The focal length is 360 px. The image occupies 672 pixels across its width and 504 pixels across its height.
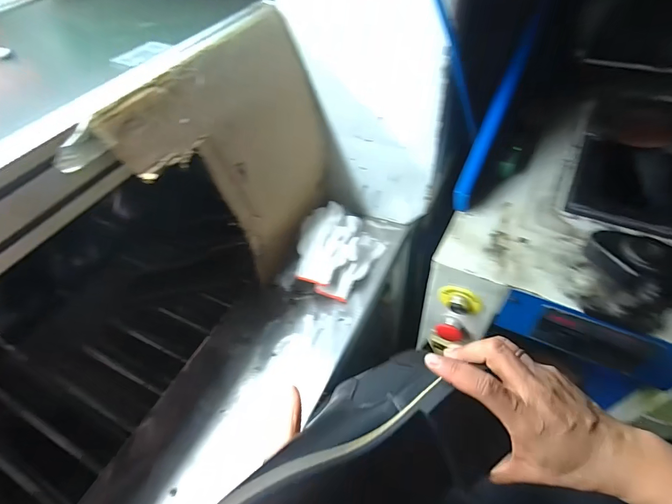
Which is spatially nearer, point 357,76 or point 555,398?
point 555,398

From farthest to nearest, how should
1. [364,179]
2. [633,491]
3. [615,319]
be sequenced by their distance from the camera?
[364,179], [615,319], [633,491]

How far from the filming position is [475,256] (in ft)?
1.589

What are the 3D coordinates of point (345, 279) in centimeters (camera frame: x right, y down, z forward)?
(1.8, 4.9, 65.8)

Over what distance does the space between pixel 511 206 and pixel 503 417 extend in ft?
1.123

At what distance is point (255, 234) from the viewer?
1.897 feet

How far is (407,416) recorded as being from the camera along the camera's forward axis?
11.45 inches

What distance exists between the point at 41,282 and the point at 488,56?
960 millimetres

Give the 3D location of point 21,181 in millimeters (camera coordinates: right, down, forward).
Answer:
(-288, -65, 332)

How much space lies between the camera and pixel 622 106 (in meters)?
0.653

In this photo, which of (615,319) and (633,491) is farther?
(615,319)

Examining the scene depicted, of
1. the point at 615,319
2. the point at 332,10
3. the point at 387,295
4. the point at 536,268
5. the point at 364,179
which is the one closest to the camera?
the point at 615,319

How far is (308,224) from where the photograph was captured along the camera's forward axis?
0.693m

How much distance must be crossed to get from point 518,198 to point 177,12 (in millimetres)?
894

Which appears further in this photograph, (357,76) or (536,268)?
(357,76)

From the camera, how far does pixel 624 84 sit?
70.0 cm

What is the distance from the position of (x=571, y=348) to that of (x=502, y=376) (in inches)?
10.14

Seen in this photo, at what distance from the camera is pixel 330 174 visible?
0.759m

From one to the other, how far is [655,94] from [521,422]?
2.499 ft

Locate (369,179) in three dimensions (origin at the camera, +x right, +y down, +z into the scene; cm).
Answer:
(6.7, -14.5, 72.2)

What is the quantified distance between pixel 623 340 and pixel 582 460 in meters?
0.219

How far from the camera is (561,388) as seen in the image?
0.972 feet

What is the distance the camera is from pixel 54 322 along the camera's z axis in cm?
80.1
